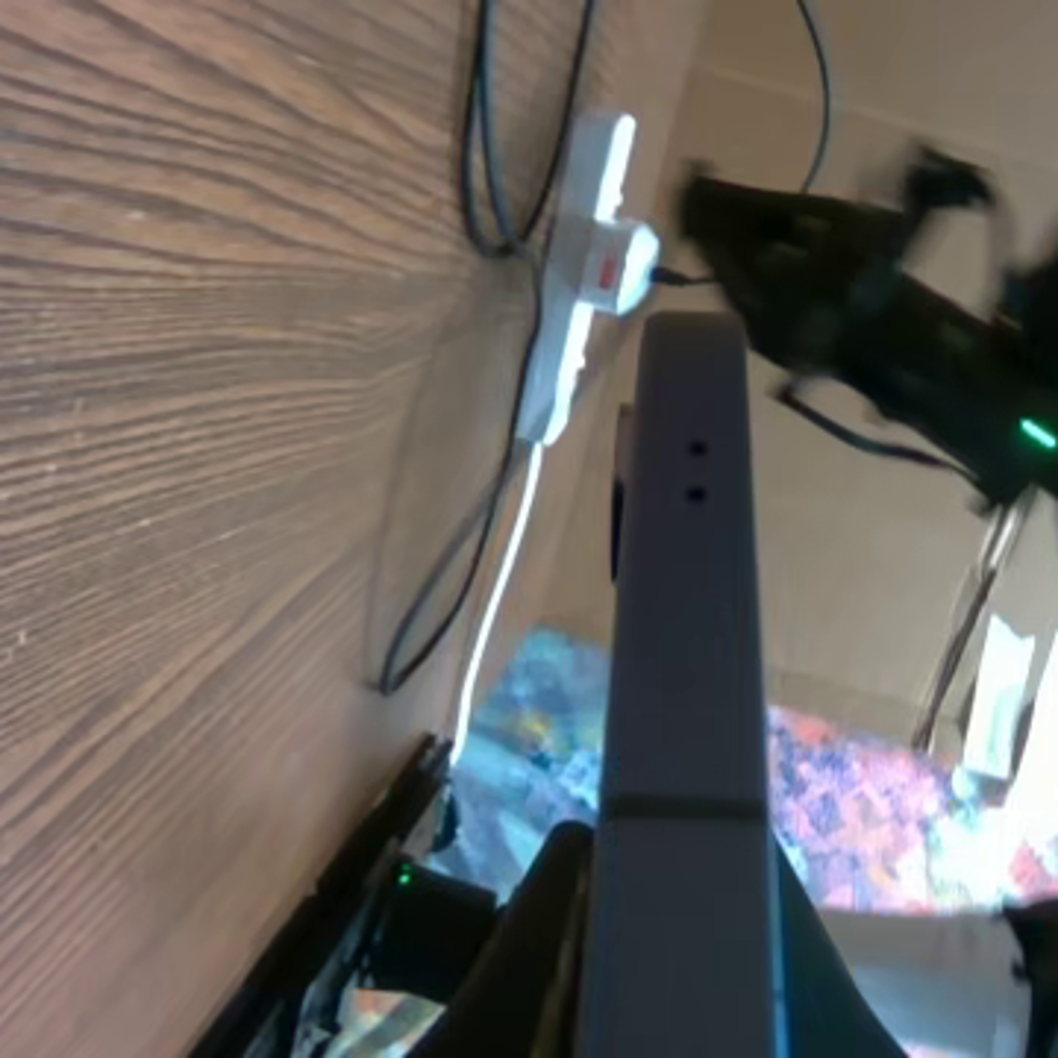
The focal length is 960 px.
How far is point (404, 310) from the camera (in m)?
0.368
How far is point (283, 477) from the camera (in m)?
0.310
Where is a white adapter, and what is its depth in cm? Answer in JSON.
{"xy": [603, 248], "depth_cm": 55.6}
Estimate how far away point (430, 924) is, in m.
0.496
